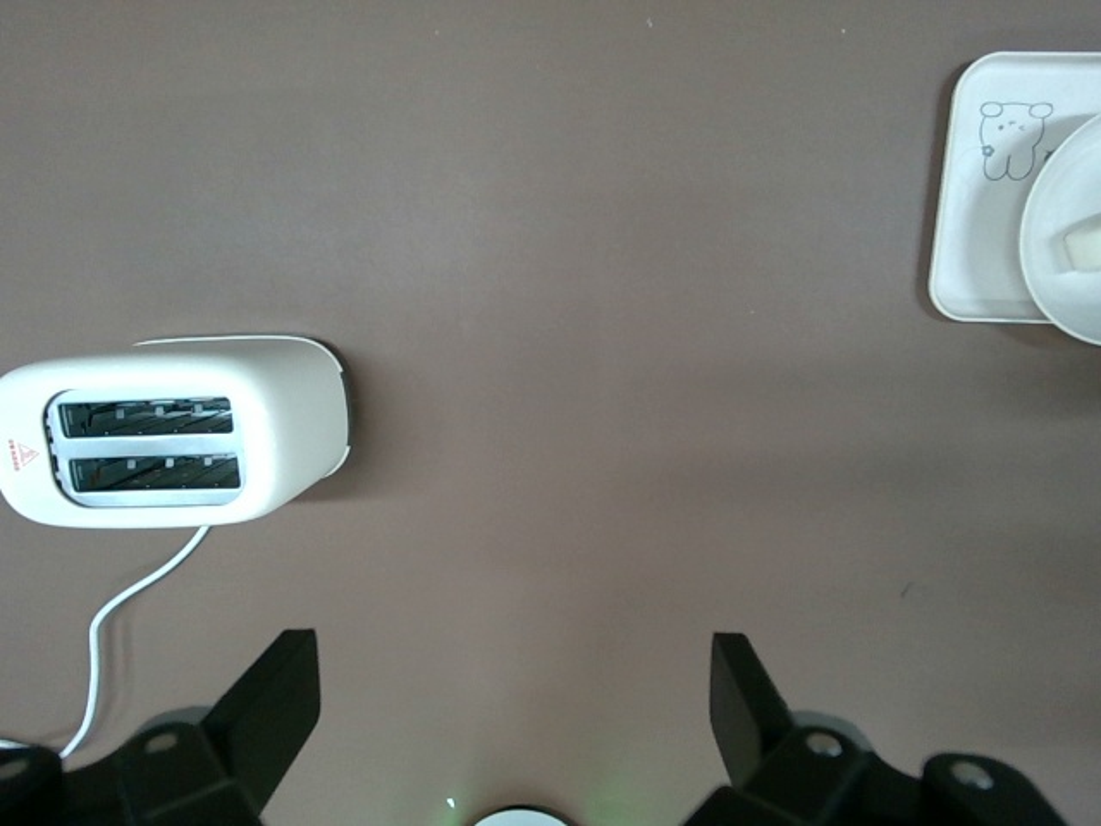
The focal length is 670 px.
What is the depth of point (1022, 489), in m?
0.63
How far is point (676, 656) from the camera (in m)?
0.67
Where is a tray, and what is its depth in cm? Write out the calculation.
Location: (1019, 102)
Endpoints: (997, 320), (1032, 54)
Span in pixels = √((1032 - 997)² + (320 - 54)²) = 268 px
Actual span ≈ 22.0 cm
Distance from the camera = focal length · actual span / span in pixels = 670 · 22.0 / 268 = 55.0 cm
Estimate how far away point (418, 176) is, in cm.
59.2
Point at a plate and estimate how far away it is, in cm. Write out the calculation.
Location: (1064, 198)
Endpoints: (1060, 147), (1060, 327)
Span in pixels = 327 - 147 = 180 px
Actual span ≈ 15.2 cm
Distance from the camera = focal length · actual span / span in pixels = 670 · 15.2 / 180 = 56.6 cm
